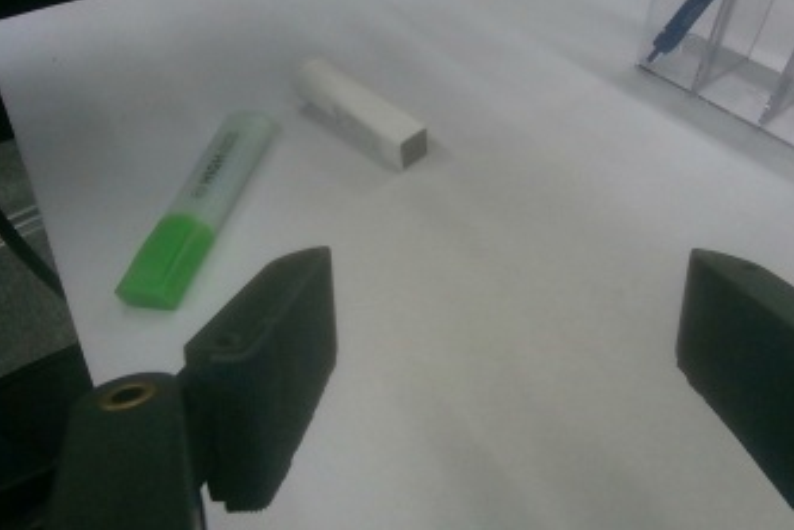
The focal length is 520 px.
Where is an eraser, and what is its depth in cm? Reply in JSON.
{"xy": [366, 118], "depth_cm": 26.1}
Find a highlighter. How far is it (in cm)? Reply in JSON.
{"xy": [199, 211], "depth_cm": 23.6}
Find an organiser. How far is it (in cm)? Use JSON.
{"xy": [792, 56], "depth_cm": 24.1}
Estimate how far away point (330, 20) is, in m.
0.363
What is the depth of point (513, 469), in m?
0.171
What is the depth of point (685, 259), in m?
0.224
